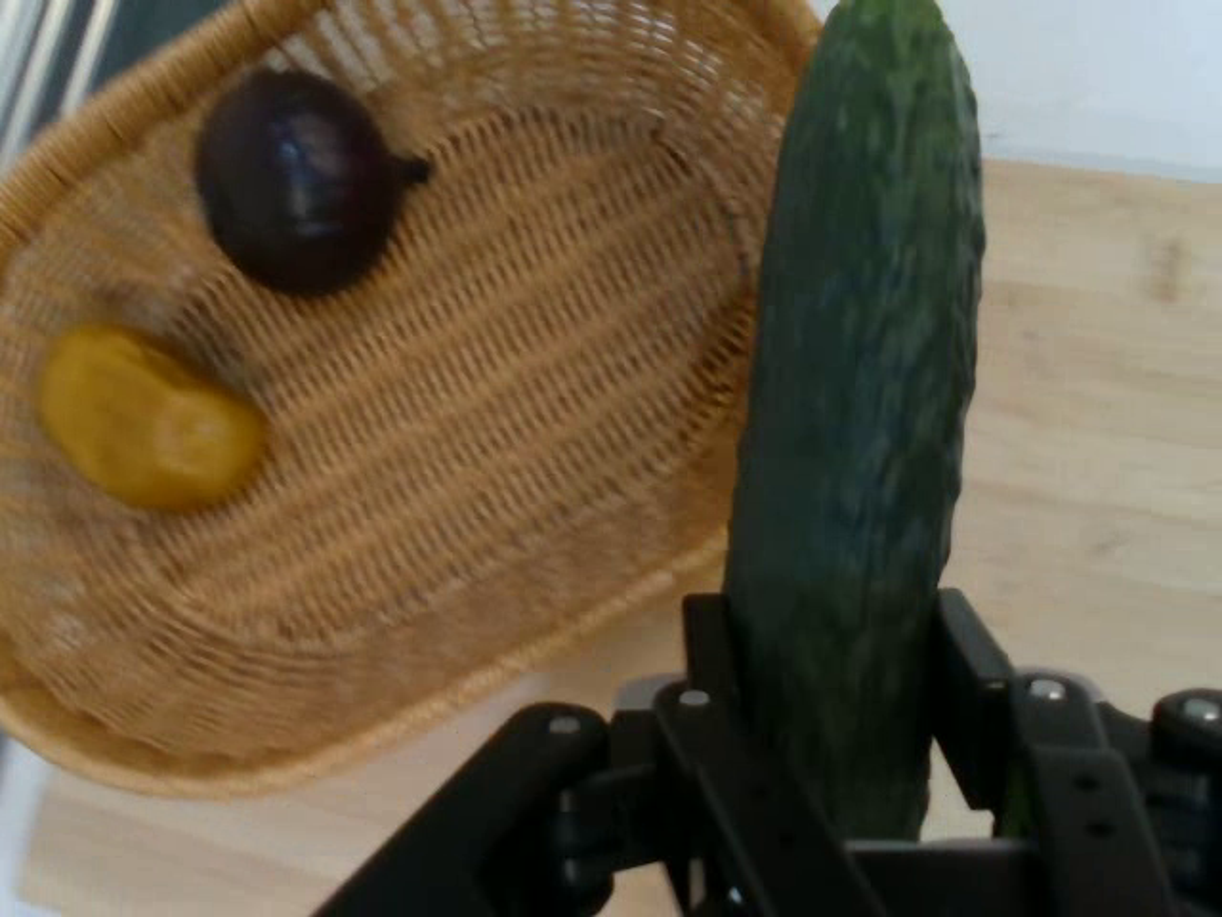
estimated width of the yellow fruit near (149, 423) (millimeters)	55
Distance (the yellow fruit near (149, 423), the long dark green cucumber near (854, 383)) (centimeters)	33.2
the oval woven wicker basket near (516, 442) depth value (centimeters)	43.8
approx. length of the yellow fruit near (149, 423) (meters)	0.086
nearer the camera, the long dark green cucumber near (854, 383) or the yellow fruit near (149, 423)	long dark green cucumber
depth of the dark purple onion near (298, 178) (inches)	15.7
